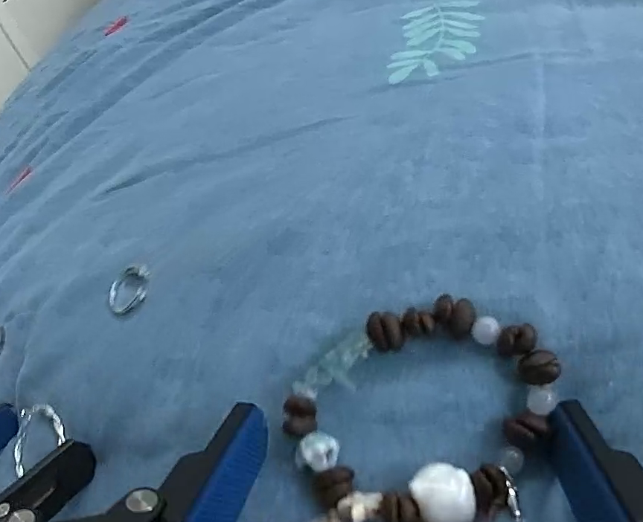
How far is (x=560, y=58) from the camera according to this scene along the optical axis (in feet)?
0.595

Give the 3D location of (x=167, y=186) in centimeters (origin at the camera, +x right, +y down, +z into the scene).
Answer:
(-7.7, -3.7, 21.6)

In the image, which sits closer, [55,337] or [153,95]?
[55,337]

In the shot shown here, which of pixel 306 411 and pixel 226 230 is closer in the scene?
pixel 306 411

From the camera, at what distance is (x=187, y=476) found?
0.274 ft

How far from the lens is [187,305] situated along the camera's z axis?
0.536 feet

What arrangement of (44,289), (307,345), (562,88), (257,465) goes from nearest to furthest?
(257,465) < (307,345) < (562,88) < (44,289)

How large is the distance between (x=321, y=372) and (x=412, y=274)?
4.0cm

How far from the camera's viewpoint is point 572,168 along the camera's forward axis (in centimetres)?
14.0

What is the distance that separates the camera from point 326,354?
0.131m

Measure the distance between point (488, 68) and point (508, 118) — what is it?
0.043m

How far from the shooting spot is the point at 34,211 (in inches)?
10.99

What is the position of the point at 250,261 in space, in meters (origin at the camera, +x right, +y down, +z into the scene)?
(-0.026, 0.000, 0.164)

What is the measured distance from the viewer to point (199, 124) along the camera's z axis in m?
0.244

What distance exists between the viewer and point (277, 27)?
30.1cm

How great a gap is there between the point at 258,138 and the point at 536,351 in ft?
0.519

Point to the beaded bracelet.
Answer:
(425,432)

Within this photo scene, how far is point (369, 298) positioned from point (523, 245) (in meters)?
0.050
